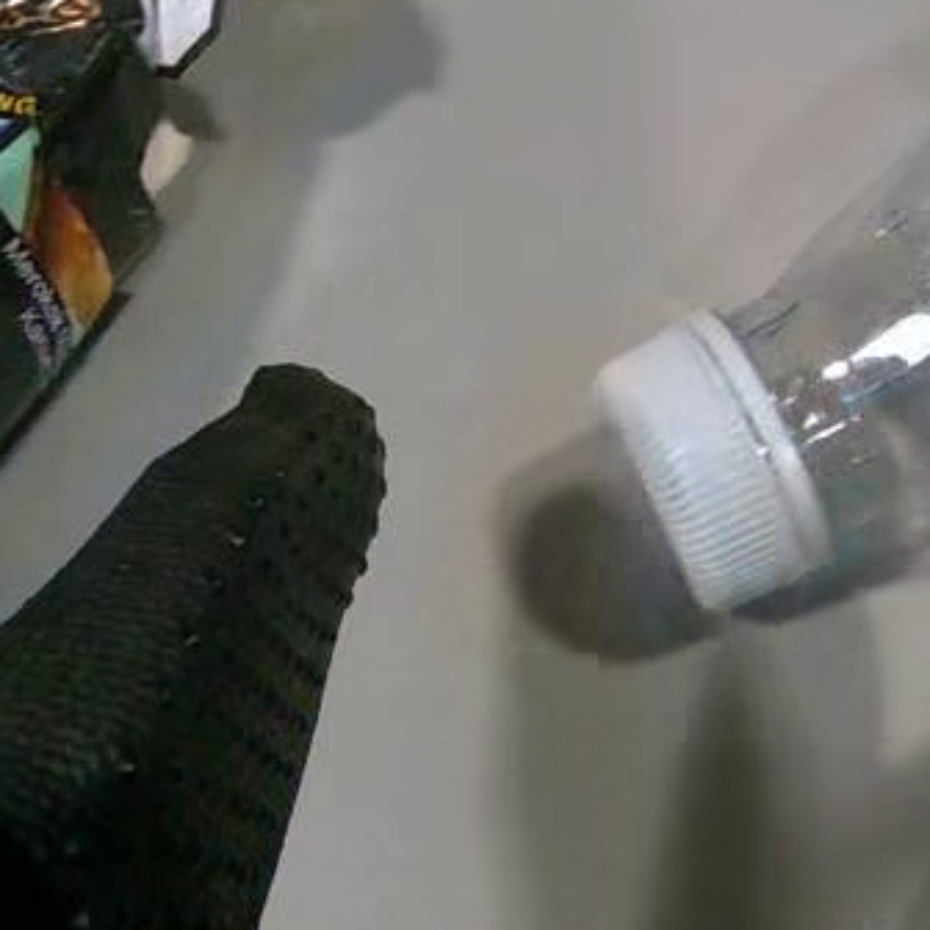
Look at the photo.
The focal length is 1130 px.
length of the bottle cap near (687, 399): 1.3in
the bottle cap near (687, 399)_width: 0.7in
